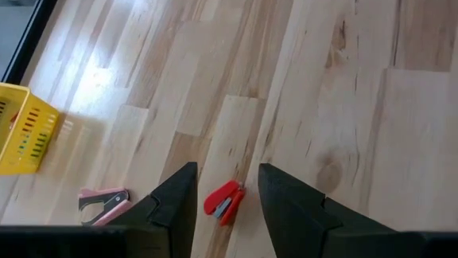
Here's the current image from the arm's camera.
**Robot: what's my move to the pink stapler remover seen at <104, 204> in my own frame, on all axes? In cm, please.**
left by 11.8, down by 10.6, forward by 13.4

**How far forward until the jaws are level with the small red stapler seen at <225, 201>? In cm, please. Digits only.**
9.3

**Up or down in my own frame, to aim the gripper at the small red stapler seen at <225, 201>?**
down

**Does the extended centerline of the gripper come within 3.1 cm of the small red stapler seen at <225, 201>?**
No.

